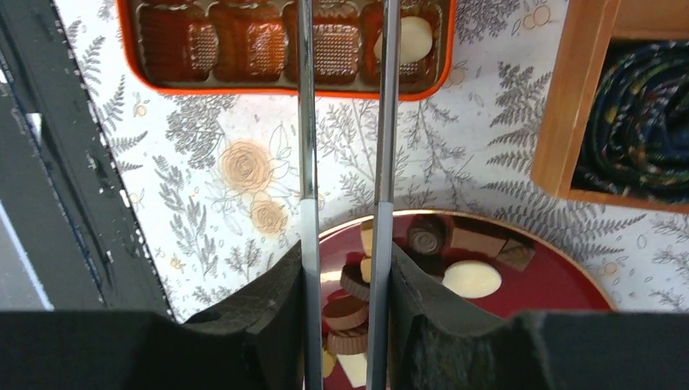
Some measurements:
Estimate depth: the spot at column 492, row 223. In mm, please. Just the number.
247
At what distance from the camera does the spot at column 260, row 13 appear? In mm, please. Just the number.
224
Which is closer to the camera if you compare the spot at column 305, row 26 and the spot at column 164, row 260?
spot at column 305, row 26
